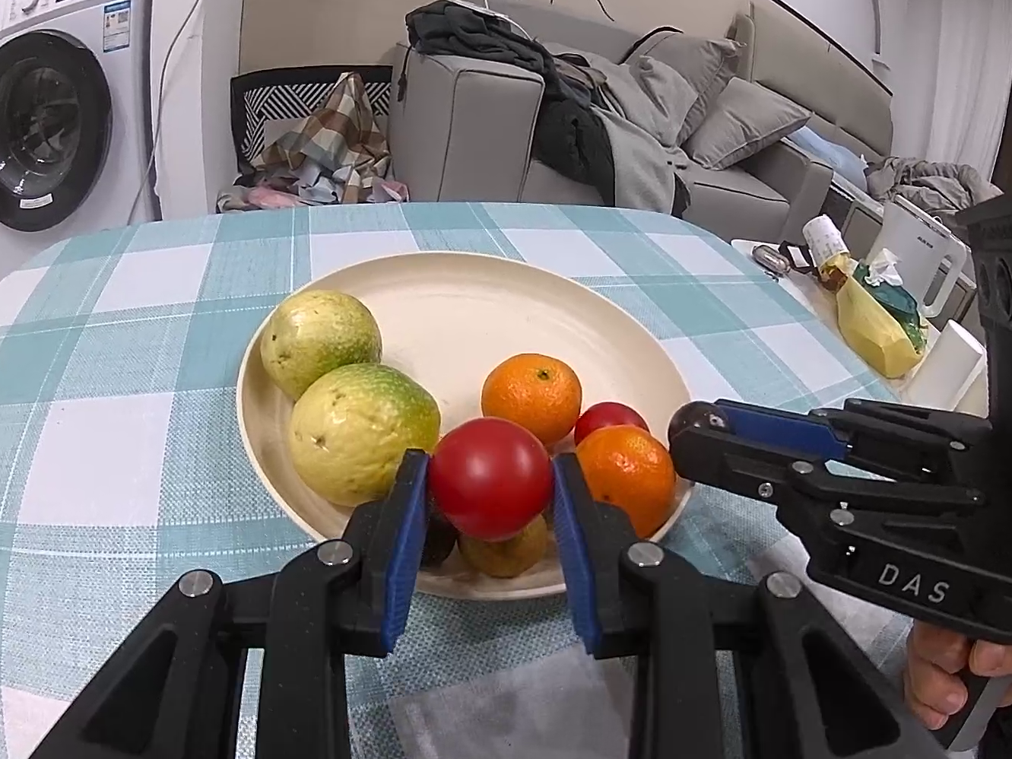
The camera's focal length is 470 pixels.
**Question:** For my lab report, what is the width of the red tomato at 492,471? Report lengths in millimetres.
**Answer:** Approx. 29mm

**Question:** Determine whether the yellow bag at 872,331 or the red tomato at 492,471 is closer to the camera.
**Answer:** The red tomato

